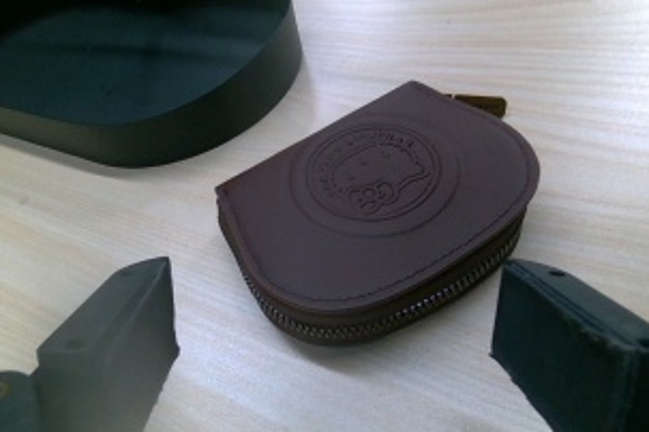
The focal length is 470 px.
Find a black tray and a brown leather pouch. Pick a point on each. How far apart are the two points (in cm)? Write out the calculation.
Black tray: pixel (121, 80), depth ≈ 29.6 cm
Brown leather pouch: pixel (371, 219), depth ≈ 15.4 cm
Difference in the image plane ≈ 16.9 cm
Depth difference = 29.6 - 15.4 = 14.2 cm
Total distance = √(difference in the image plane² + depth difference²) = √(16.9² + 14.2²) = 22.1 cm
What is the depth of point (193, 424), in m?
0.157
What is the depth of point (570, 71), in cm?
21.2
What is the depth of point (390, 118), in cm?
18.2
